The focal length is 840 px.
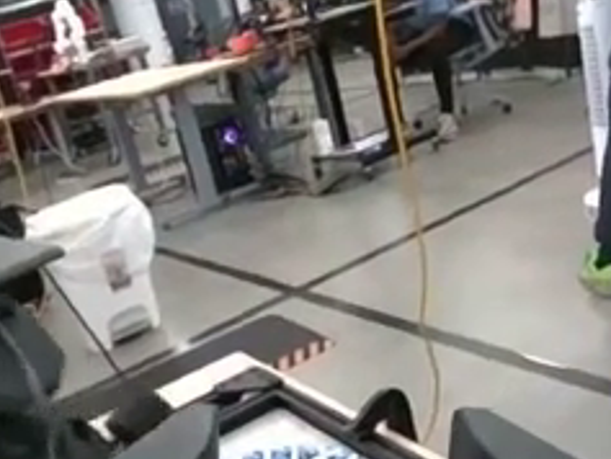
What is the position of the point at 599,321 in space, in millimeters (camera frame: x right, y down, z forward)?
(959, 305, 2807)

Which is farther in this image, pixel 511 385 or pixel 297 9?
pixel 297 9

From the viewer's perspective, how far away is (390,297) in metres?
3.335

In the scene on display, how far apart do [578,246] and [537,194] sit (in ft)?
2.480

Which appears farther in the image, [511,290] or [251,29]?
[251,29]

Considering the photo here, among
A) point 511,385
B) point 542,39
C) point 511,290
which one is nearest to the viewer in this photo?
point 511,385

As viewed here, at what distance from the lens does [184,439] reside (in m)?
0.092

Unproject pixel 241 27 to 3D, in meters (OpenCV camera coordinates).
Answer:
(-0.395, -1.198, 5.104)

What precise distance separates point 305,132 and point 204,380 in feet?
14.058

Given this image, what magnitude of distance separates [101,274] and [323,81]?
2252 mm

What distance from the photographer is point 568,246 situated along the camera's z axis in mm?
3490

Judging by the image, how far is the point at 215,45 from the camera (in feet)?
17.781

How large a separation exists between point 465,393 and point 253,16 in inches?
125.33

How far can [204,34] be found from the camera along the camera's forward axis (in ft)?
17.490

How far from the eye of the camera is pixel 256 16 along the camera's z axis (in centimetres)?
509.8

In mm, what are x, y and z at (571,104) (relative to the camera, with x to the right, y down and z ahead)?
(1693, -792, 5598)

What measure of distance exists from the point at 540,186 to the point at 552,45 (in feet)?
5.993

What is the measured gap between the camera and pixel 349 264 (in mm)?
3822

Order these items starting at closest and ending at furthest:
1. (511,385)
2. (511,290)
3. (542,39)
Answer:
(511,385) < (511,290) < (542,39)

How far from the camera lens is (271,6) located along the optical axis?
5123 mm

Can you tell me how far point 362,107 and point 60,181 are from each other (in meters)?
1.996

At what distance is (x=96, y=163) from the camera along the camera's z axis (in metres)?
5.178

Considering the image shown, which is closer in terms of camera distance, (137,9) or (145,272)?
(145,272)
